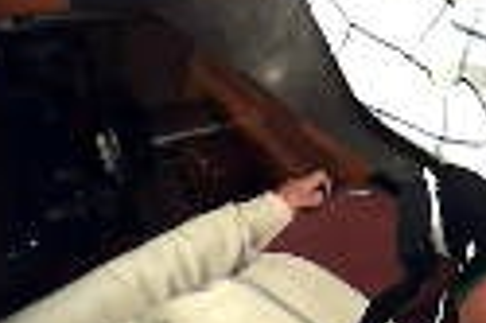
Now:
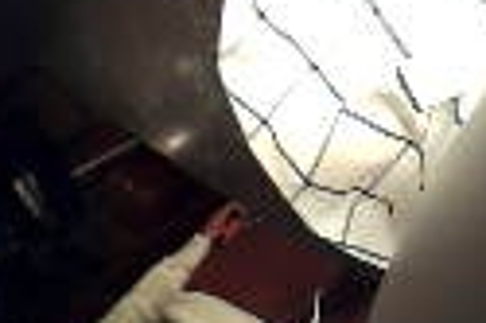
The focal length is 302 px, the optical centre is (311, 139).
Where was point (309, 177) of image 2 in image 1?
[356, 38]
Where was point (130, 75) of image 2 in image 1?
[227, 0]
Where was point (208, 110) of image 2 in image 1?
[285, 20]
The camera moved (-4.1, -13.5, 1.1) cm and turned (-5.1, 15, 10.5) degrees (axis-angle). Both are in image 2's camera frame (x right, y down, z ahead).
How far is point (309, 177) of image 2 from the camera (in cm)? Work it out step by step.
In image 1: (356, 38)
Lens distortion: small
Corrected for the turn = (356, 38) rotated by (5.1, -15, -10.5) degrees = (255, 7)
Disparity in y = 7 - 177 = -170 px
Pixels from centre = 7 - 139 = -132 px
Depth = (focal length * move down - pixels from centre * move ahead) / disparity = (302 * (-13.5) - (-132) * 1.1) / (-170) = (-4077 - (-145.2)) / (-170) = -3931.8 / (-170) = 23.1 cm
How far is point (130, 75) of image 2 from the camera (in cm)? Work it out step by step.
In image 1: (227, 0)
Lens distortion: too large to triangulate
Depth by eye ≈ 35.5 cm
